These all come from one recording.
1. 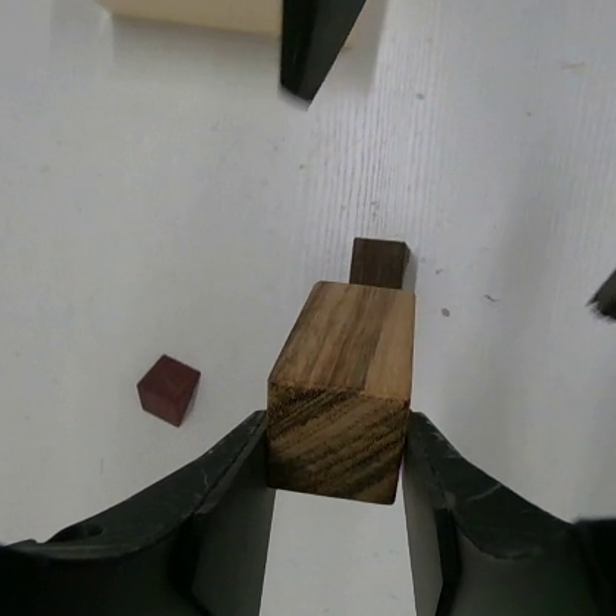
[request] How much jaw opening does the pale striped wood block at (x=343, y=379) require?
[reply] 3.0 centimetres wide.
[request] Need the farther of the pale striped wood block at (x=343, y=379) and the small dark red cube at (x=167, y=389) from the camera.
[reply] The small dark red cube is the more distant one.
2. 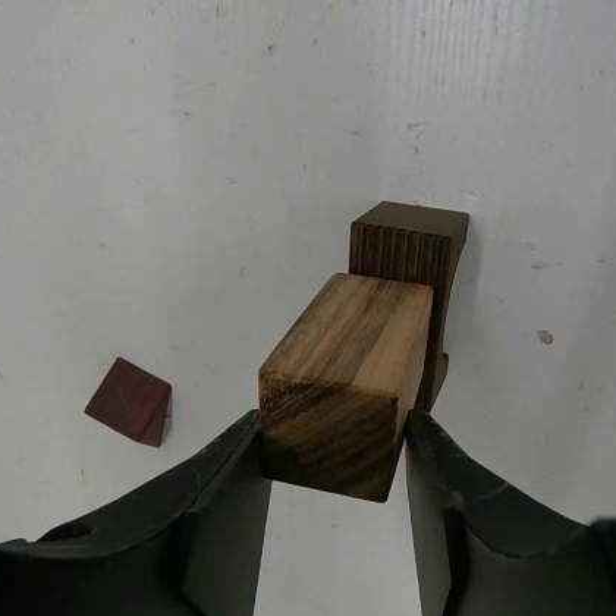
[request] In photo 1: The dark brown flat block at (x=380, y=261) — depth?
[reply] The camera is 32.1 centimetres from the dark brown flat block at (x=380, y=261).
